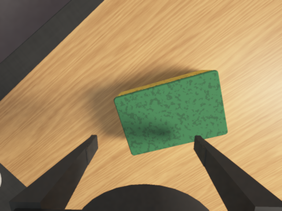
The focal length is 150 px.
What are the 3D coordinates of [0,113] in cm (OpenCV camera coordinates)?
(-19.0, 1.1, 20.3)

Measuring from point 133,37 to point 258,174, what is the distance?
9.82 inches

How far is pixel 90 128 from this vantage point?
0.664ft

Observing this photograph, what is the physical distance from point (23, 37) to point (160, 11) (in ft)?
2.712

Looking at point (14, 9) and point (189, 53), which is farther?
point (14, 9)

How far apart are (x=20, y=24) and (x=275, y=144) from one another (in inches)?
35.49

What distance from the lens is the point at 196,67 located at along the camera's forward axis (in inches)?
7.01

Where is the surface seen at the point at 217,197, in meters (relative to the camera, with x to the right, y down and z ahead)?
(0.113, 0.136, 0.220)

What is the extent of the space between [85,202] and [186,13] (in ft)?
0.971

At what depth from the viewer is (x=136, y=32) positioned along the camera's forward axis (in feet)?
0.564

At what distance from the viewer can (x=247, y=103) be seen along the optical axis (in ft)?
0.610

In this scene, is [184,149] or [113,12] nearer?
[113,12]

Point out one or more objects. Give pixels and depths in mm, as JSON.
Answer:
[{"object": "sponge", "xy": [172, 111], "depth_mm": 151}]

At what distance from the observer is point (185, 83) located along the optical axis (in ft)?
0.473

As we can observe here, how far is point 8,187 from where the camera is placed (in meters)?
0.232

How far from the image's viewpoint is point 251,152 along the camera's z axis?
0.659 feet

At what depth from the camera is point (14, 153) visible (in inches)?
8.52

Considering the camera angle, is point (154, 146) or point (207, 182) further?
point (207, 182)
